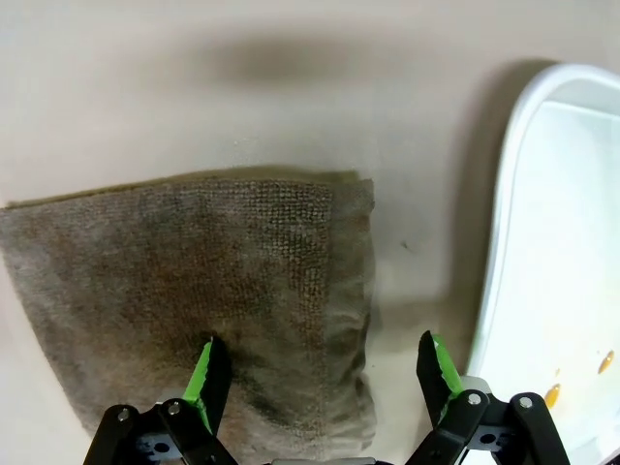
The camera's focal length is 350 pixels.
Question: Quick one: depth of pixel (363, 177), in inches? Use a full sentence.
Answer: The camera is separated from pixel (363, 177) by 5.1 in.

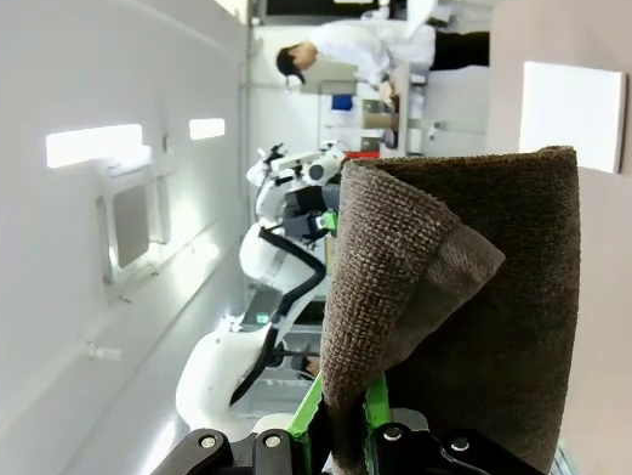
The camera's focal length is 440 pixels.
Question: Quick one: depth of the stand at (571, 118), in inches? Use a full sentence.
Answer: The camera is separated from the stand at (571, 118) by 15.8 in.

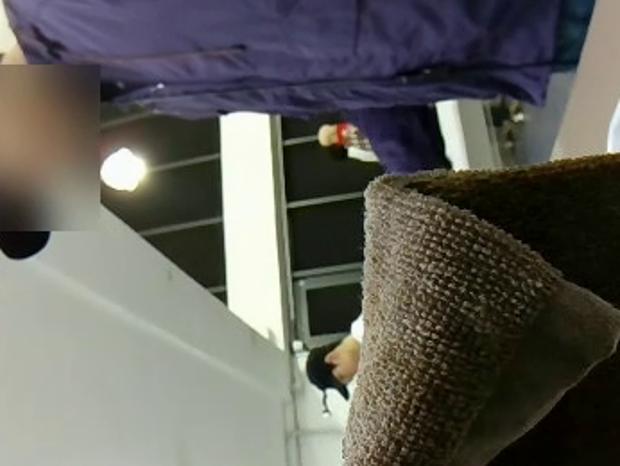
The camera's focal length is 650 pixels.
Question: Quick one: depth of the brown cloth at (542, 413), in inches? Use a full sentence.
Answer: The camera is separated from the brown cloth at (542, 413) by 4.4 in.

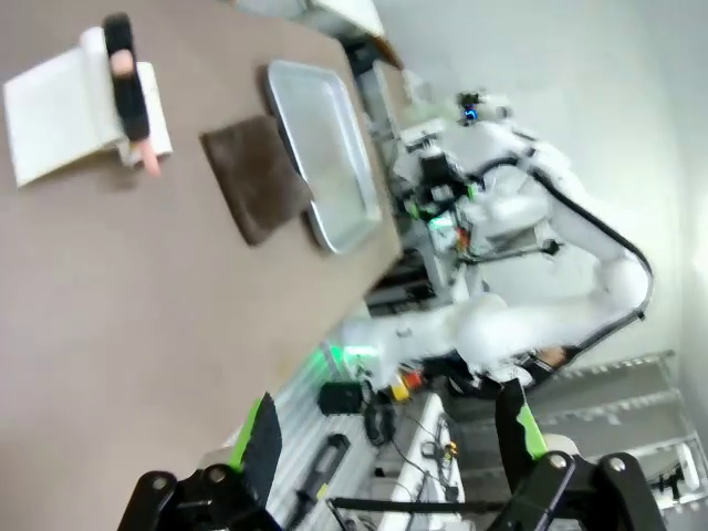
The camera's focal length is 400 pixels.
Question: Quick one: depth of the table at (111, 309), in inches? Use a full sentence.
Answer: The camera is separated from the table at (111, 309) by 12.8 in.

